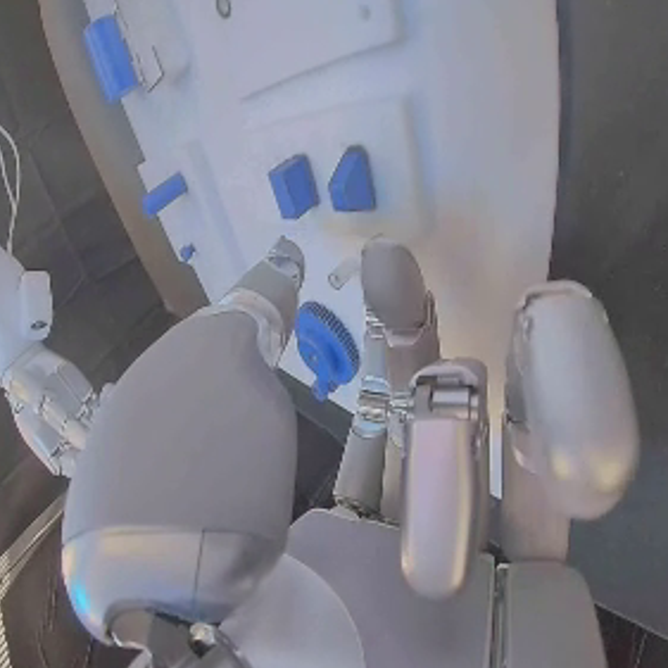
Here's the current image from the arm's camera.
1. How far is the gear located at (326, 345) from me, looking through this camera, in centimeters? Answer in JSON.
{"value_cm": 22.4}
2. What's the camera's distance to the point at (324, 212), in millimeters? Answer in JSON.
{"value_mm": 162}
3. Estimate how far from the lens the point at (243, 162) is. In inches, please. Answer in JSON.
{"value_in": 7.5}
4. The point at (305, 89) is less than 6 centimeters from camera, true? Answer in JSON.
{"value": false}
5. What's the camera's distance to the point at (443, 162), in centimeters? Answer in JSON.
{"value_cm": 11.0}
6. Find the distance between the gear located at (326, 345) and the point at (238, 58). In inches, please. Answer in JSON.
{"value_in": 6.0}
